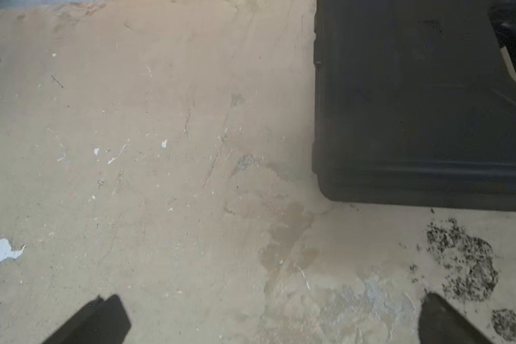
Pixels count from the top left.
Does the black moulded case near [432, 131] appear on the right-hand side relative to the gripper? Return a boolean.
true
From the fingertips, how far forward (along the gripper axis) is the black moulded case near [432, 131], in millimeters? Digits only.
149
